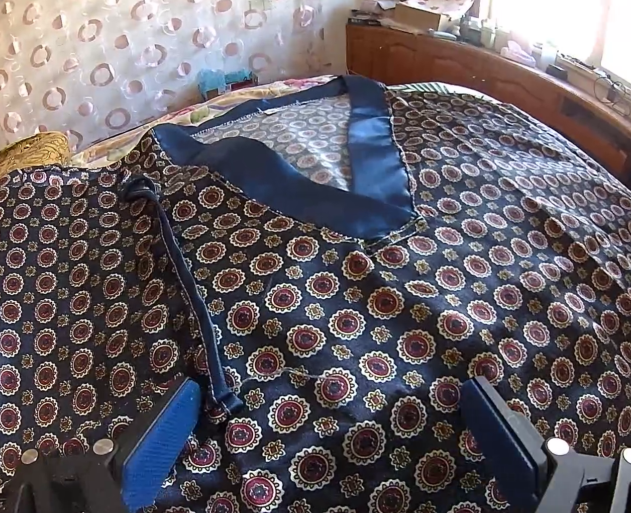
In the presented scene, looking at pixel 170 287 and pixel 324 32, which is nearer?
pixel 170 287

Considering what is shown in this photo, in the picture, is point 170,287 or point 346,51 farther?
point 346,51

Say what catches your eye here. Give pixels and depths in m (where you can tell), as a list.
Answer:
- curtain [137,33]
- blue hem strip [192,300]: 0.124 m

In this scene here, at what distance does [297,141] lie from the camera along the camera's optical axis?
0.733 feet

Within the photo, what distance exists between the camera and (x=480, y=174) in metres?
0.19

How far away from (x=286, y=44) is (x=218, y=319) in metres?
1.95

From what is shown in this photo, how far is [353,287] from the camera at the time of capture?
133mm

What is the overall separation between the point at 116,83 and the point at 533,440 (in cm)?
194.8

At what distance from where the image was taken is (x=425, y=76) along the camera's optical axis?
134.6 centimetres

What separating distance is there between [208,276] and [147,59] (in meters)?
1.80

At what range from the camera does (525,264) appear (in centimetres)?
13.9

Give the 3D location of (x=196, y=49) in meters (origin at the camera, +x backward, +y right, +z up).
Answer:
(-1.376, -0.667, 1.187)

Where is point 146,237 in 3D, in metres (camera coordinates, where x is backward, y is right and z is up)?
(-0.160, -0.096, 0.014)

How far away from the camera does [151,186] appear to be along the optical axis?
18.2cm

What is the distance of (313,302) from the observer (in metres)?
0.13

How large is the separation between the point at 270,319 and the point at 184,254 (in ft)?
0.20

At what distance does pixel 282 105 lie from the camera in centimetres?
28.7
